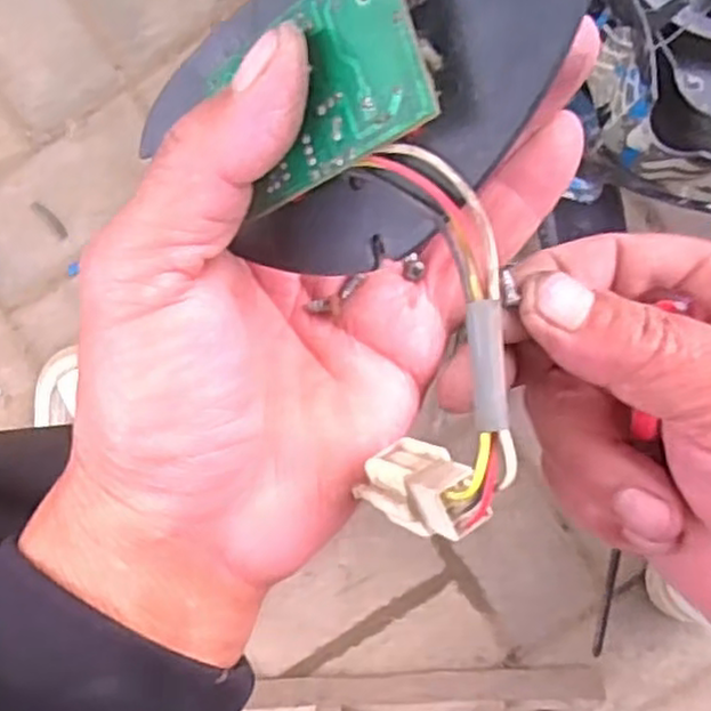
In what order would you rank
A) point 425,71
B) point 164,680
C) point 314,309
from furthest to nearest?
point 314,309, point 164,680, point 425,71

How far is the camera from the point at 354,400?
20.6 cm

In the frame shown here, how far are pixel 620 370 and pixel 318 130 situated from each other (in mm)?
95

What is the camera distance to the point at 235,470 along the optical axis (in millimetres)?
186

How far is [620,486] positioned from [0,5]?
0.660 m

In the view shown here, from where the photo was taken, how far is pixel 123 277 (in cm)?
17.0

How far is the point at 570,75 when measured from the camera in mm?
205

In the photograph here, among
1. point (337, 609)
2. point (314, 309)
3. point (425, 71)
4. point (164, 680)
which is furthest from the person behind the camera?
point (337, 609)

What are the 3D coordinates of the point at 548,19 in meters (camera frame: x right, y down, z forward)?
(0.035, -0.062, 0.150)

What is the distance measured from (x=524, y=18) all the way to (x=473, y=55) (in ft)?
0.039

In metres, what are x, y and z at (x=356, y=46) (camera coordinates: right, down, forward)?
(0.000, -0.063, 0.163)

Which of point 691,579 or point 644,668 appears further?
point 644,668

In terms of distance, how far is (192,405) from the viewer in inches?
6.91

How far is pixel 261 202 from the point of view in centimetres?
18.6

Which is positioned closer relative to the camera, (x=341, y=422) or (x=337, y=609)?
(x=341, y=422)

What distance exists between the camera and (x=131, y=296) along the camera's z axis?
170 mm

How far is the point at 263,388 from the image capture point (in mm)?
200

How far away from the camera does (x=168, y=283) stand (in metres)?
0.171

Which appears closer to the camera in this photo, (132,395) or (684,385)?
(132,395)

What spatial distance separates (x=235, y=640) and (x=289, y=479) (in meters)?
0.051

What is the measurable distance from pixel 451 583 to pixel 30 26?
1.945 feet

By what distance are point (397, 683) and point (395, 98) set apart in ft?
2.097

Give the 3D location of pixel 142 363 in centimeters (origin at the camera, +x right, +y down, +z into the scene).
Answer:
(-4.6, 0.2, 17.1)
